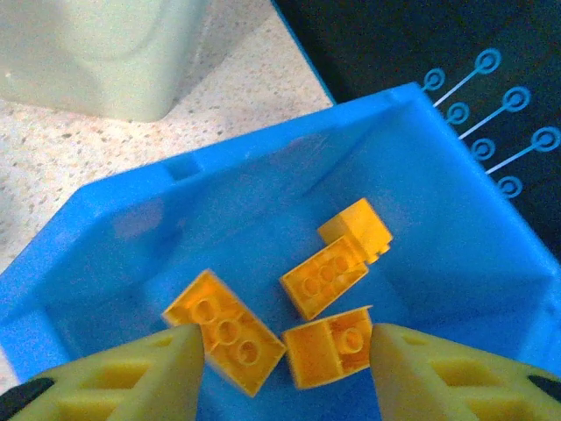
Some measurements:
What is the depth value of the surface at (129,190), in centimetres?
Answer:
10.2cm.
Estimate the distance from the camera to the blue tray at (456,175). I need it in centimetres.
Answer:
21.2cm.
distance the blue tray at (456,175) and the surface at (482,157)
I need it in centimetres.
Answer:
9.6cm.
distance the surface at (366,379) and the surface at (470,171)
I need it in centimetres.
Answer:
14.6cm.
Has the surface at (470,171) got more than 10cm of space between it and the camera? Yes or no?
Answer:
Yes.
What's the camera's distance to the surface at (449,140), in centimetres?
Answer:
20.6cm.
